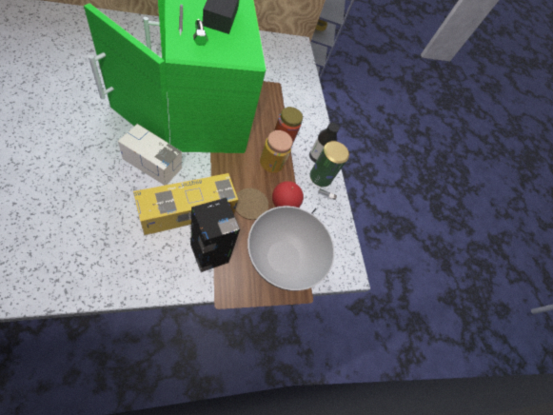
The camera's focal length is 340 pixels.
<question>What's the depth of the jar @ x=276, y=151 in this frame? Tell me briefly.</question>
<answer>In camera coordinates, the jar @ x=276, y=151 has a depth of 84 cm.</answer>
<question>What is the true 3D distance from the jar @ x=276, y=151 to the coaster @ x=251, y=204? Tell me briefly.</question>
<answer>The 3D distance between the jar @ x=276, y=151 and the coaster @ x=251, y=204 comes to 14 cm.</answer>
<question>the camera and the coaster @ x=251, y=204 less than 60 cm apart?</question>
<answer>nope</answer>
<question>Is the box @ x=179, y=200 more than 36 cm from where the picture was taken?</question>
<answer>yep</answer>
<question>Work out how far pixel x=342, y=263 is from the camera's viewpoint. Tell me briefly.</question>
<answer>Pixel x=342, y=263 is at a depth of 84 cm.</answer>
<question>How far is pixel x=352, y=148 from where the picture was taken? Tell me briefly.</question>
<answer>The estimated depth of pixel x=352, y=148 from the camera is 222 cm.</answer>
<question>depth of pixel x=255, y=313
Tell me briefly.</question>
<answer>Relative to the camera, pixel x=255, y=313 sits at a depth of 159 cm.</answer>
